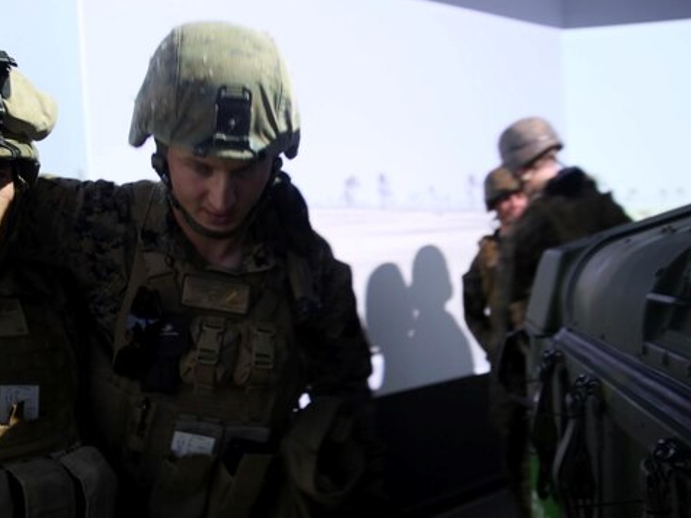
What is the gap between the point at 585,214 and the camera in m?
2.71

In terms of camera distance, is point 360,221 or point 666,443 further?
point 360,221

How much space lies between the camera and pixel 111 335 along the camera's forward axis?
1.44m

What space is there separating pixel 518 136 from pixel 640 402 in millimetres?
1996

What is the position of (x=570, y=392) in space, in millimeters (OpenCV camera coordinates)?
(584, 351, 1795)

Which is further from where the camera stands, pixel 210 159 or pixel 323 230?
pixel 323 230

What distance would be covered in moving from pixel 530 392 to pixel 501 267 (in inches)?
24.4

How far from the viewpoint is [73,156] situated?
7.01ft

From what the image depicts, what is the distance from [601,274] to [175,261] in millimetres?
1231

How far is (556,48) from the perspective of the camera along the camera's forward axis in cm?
426

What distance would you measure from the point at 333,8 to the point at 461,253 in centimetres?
150

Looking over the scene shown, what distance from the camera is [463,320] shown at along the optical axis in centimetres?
368

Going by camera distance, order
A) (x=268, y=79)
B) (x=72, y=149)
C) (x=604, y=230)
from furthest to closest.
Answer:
(x=604, y=230) → (x=72, y=149) → (x=268, y=79)

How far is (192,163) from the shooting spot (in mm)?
1390

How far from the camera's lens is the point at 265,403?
4.87 ft

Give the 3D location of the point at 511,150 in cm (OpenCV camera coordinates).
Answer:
(76, -50, 325)

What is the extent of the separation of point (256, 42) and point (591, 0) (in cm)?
352

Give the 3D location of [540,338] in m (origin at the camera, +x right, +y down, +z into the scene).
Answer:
(0.69, 0.29, 2.45)

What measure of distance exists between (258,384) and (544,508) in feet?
4.78

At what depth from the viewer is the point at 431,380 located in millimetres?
3466

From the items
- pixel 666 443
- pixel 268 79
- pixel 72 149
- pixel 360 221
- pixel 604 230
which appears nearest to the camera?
pixel 666 443

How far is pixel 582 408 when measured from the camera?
65.8 inches

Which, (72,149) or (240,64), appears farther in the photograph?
(72,149)
